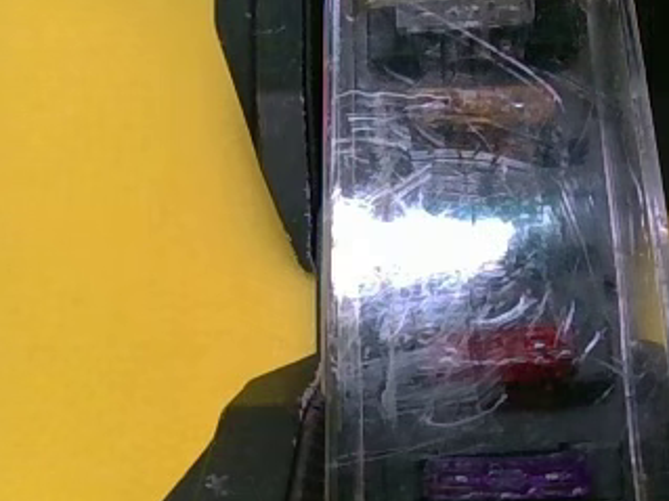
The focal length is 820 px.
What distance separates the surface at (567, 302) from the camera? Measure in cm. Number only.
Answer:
9.1
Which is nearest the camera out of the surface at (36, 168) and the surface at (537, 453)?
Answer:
surface at (537, 453)
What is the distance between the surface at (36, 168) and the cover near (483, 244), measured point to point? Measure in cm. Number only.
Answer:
8.6
